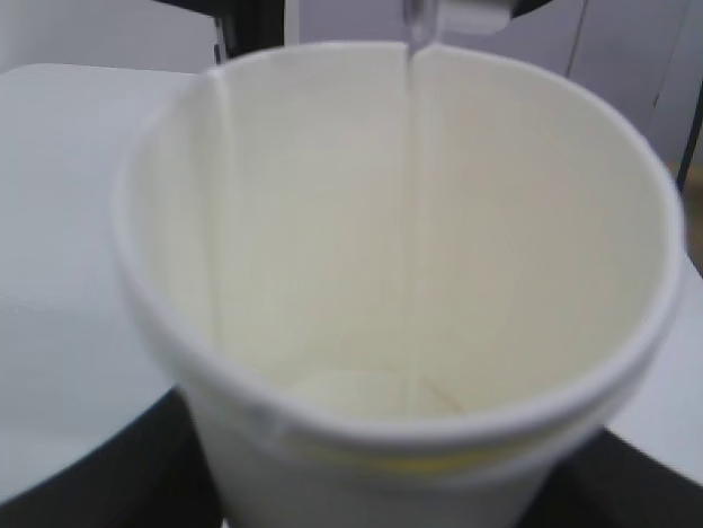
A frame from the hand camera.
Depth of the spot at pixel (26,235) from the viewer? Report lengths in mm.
307 millimeters

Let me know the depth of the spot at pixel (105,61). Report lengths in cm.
58.2 centimeters

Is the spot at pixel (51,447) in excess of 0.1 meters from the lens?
yes

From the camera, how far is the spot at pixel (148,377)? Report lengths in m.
0.229 meters

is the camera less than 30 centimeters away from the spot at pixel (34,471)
yes

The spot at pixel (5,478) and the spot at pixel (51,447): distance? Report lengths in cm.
1.6 centimeters

